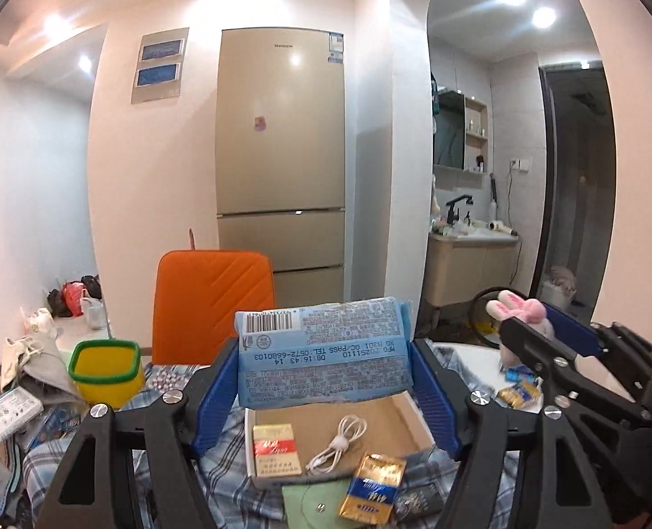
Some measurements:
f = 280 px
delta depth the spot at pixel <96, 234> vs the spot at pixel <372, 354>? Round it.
1.1 m
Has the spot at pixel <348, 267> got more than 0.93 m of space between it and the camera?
Yes
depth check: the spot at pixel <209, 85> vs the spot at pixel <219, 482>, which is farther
The spot at pixel <209, 85>
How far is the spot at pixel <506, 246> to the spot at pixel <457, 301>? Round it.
0.5 m
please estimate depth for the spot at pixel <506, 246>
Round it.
1.5 m
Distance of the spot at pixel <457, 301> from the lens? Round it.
1.5 m
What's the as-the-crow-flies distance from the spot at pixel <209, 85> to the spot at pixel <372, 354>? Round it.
1.7 m
